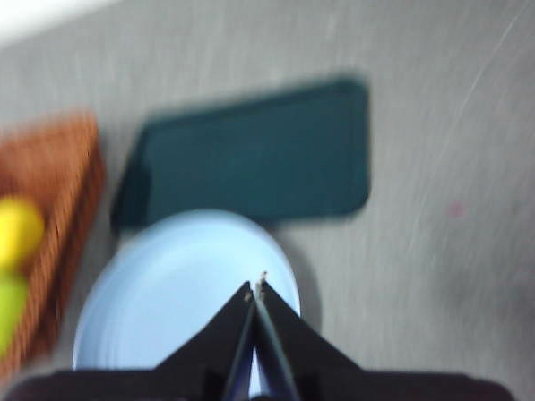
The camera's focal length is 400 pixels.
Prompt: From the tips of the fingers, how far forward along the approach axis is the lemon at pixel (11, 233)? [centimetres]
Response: 24.9

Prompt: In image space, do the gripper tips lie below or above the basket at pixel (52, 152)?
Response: below

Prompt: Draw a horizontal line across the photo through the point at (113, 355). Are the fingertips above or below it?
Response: above

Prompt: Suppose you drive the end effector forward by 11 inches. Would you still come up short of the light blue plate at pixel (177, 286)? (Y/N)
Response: N

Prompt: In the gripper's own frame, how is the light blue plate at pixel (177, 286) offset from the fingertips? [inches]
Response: left by 2.7; down by 4.7; forward by 8.2

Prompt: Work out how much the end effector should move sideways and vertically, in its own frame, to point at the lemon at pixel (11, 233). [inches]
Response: left by 9.1; down by 3.3

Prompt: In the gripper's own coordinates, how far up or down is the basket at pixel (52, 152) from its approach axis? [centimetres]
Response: down by 3.4

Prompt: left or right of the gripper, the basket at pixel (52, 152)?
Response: left

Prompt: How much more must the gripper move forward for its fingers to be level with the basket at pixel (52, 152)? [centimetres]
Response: 37.0

